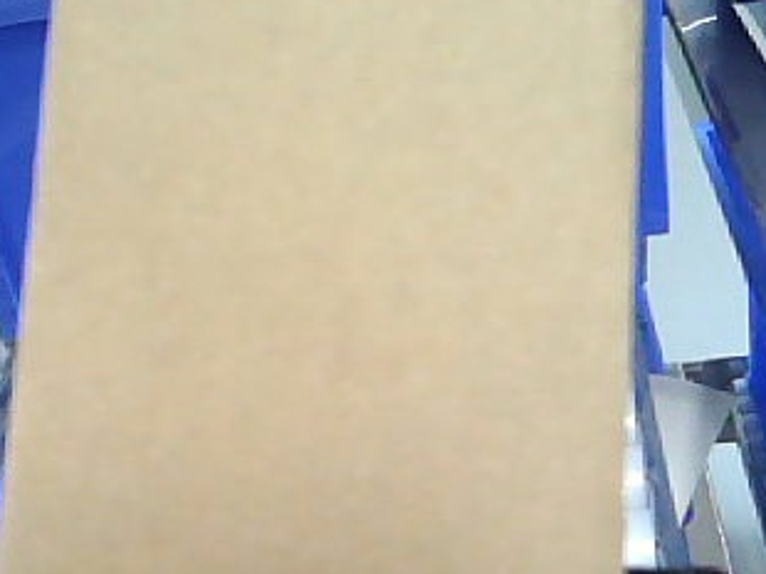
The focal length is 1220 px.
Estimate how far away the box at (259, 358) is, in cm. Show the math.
True span: about 4.5 cm
Endpoints: (18, 351), (628, 371)
Span in the image = sqrt((628 - 18)^2 + (371 - 351)^2) = 610 px
Depth = focal length * true span / span in the image = 1220 * 4.5 / 610 = 9.0 cm
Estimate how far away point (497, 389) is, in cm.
8.7
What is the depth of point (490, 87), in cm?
8.9
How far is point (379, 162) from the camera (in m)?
0.088
